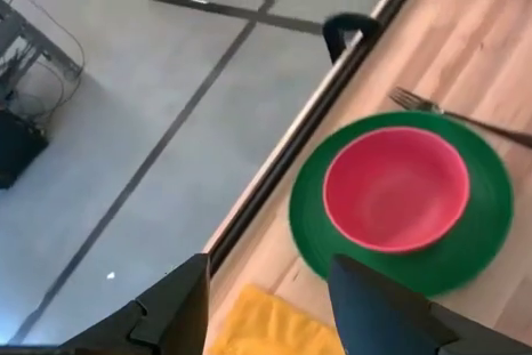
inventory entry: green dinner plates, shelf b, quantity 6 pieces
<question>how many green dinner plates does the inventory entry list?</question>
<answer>the entry lists 6 pieces.</answer>
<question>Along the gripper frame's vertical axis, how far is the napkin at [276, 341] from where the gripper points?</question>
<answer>down 9.8 in</answer>
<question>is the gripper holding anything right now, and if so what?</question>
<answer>no, the gripper isn't holding anything.</answer>
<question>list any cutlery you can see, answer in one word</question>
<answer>fork</answer>
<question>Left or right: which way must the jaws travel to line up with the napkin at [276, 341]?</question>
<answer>right</answer>
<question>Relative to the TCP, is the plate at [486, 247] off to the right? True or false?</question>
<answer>true</answer>
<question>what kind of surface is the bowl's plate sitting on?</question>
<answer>a light wooden tabletop</answer>
